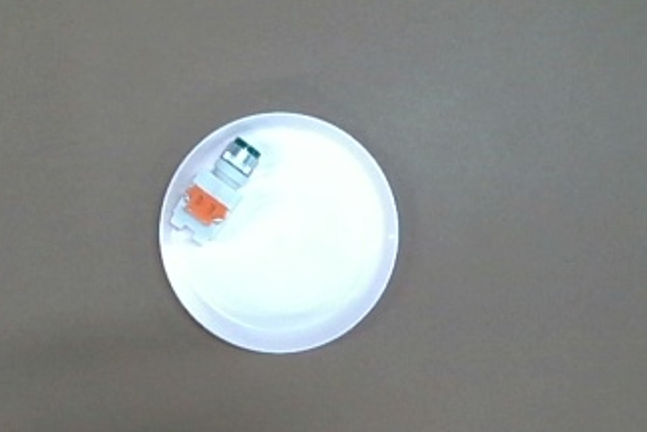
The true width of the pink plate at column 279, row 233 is 185 mm.
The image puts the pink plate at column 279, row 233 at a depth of 607 mm.
